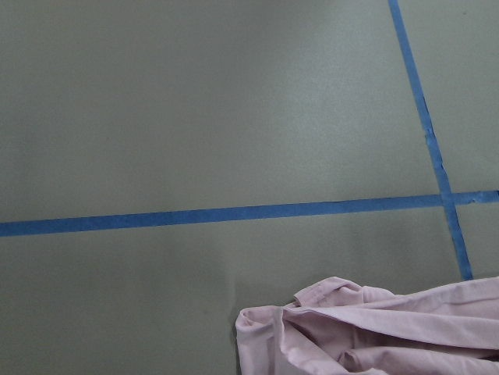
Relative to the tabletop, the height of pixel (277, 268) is zero centimetres.
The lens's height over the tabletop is twenty-six centimetres.
